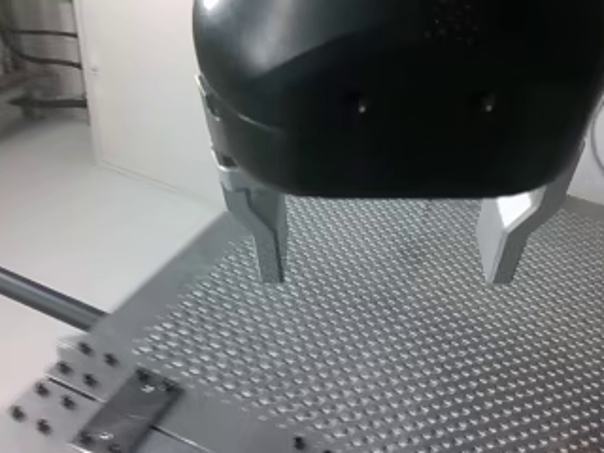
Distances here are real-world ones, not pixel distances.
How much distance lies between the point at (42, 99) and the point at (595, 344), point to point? 227 centimetres
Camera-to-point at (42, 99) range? 237 centimetres
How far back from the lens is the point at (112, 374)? 58 centimetres
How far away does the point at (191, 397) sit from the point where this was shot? 57 centimetres
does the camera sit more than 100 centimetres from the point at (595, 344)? No
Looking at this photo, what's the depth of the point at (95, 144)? 217 centimetres
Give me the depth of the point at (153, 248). 185 centimetres
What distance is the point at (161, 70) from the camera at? 186 centimetres
